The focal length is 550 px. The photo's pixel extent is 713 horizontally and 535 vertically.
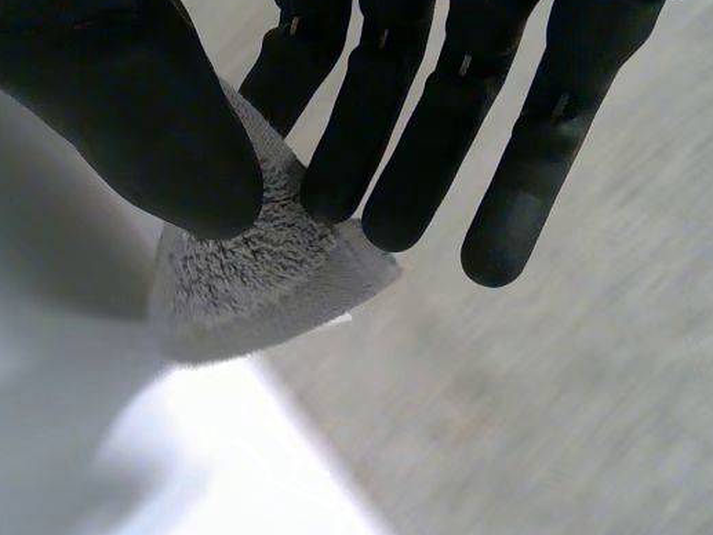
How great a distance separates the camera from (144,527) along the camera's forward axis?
274mm

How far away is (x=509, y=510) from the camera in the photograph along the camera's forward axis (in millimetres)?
520

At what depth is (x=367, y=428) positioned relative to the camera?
53.5 cm

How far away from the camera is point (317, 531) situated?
406 mm

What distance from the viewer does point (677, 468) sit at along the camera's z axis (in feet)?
1.634

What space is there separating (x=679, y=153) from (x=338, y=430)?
0.401m

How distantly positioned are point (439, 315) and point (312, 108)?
236mm

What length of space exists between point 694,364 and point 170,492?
44.8 centimetres

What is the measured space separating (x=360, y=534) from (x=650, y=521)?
0.865ft

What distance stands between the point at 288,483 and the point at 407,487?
15.9cm

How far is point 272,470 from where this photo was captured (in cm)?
41.0

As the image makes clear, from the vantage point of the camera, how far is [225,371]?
455mm

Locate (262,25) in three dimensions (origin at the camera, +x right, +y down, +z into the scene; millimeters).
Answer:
(-94, -242, 537)

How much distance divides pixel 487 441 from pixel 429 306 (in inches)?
5.46

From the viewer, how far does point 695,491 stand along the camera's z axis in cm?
49.6

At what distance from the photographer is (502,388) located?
51.7 centimetres

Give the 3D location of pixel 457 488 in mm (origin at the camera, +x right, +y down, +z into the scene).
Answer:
(96, 212, 526)

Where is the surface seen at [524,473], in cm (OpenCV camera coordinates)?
(15.7, 19.3, 51.7)
